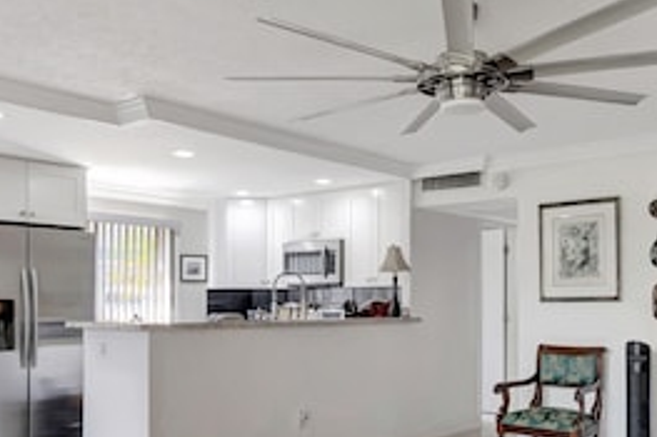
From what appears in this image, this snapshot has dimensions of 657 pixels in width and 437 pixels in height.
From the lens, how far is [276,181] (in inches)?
257

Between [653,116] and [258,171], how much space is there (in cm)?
311

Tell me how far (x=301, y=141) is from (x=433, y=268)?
187cm

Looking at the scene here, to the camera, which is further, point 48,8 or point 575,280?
point 575,280

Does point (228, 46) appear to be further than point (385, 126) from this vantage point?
No

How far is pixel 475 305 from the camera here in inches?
270

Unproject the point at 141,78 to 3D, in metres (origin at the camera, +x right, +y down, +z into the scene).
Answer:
(-0.98, -0.72, 4.12)

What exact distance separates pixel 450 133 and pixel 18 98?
2.67m

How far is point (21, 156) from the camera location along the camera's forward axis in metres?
5.65

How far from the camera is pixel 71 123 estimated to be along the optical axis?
4.64 meters

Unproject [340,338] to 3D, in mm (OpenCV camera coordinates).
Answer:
(114, 936, 5418)

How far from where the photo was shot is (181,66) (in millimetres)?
3886

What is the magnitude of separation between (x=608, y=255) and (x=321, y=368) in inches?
88.8

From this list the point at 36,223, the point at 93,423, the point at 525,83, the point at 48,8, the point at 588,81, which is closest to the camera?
the point at 525,83

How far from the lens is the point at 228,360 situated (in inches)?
183

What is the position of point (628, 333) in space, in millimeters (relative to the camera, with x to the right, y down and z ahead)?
(2135, 814, 4759)

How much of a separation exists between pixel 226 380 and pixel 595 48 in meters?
2.95

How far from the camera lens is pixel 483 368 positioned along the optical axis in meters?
7.55

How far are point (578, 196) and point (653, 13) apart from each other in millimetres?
2400

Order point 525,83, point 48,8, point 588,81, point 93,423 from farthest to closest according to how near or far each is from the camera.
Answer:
point 93,423 → point 588,81 → point 48,8 → point 525,83

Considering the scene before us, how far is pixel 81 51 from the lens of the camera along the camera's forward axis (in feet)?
12.2

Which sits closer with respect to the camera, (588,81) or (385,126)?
(588,81)

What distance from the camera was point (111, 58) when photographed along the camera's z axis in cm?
381
